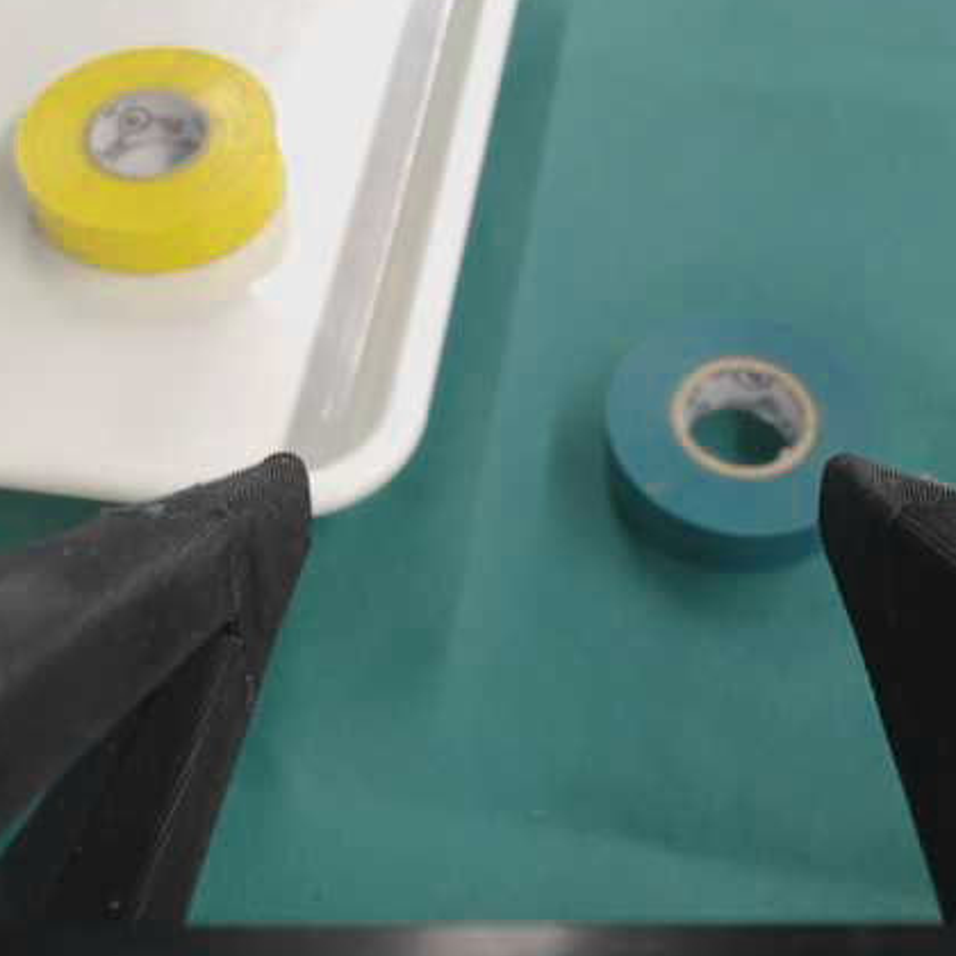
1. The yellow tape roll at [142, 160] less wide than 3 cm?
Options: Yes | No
No
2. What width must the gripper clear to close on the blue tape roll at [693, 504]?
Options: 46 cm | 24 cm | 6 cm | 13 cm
6 cm
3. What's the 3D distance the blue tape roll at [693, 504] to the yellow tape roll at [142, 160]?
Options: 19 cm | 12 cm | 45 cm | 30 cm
19 cm
